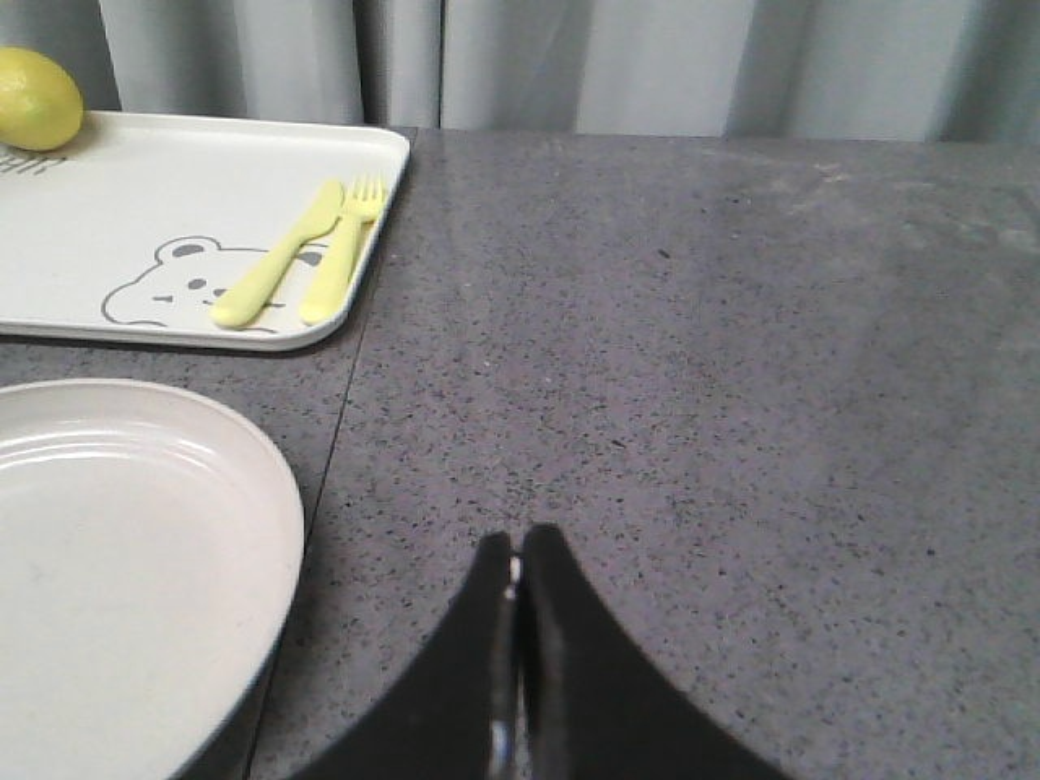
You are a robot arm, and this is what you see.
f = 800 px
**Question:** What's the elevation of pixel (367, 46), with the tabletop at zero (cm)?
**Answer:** It's 5.1 cm up.

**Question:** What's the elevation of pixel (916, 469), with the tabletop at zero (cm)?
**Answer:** Its height is 0.0 cm.

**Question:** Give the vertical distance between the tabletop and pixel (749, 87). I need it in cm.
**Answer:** It's 3.4 cm up.

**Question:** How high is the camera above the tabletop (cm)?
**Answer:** The camera is at 24.0 cm.

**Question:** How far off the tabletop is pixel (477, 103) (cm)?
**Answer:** Its height is 1.5 cm.

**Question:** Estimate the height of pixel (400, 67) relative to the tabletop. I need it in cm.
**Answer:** Its height is 4.1 cm.

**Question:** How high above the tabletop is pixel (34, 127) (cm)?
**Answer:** It's 2.9 cm up.

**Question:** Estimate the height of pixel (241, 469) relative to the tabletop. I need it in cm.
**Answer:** Its height is 1.5 cm.

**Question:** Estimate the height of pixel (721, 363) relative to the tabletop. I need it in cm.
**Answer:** Its height is 0.0 cm.

